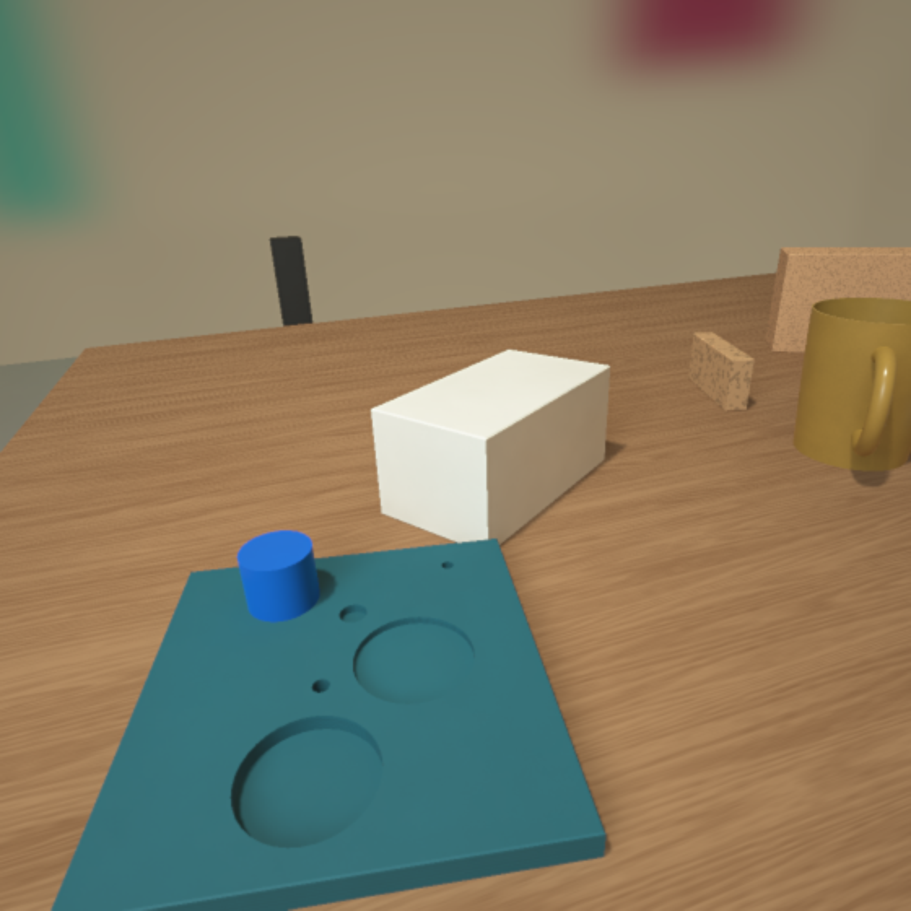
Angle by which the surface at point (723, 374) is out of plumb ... 1 deg
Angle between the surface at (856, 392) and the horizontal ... 87 deg
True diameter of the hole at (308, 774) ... 1.8 inches
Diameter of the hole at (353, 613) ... 0.5 inches
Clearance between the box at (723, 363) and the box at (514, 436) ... 5.3 inches
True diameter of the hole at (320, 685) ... 0.3 inches
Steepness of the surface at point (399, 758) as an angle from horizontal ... 0 deg
